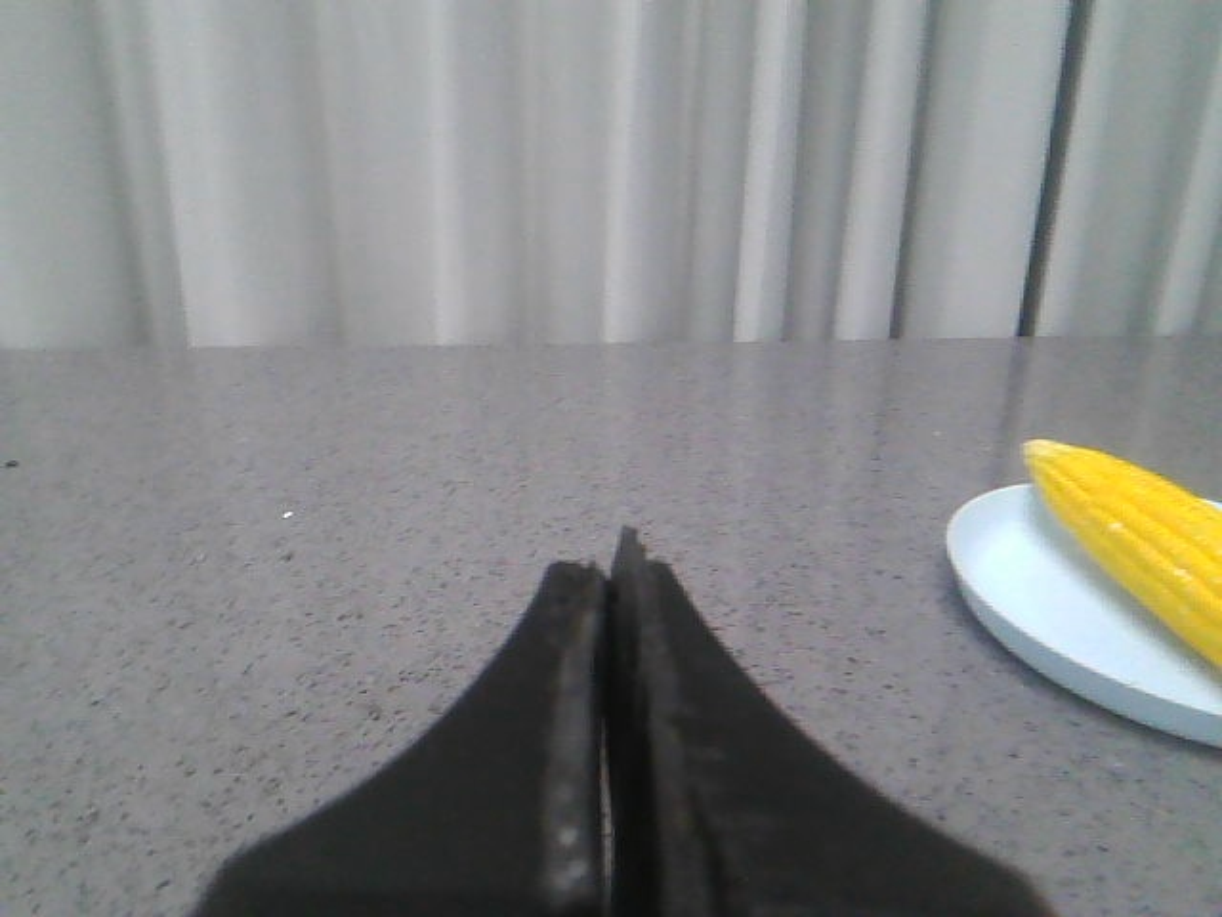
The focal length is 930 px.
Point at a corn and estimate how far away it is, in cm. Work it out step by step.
Position in the image: (1152, 533)
Endpoints: (1107, 573), (1182, 489)
Size in pixels = sqrt((1182 - 1107)^2 + (573 - 489)^2) = 113 px
True size: about 4.7 cm
Depth = focal length * true size / size in pixels = 930 * 4.7 / 113 = 38.7 cm
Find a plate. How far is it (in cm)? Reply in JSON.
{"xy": [1033, 587], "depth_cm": 40.8}
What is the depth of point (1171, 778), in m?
0.306
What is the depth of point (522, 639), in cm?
9.8
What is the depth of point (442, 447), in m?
0.544
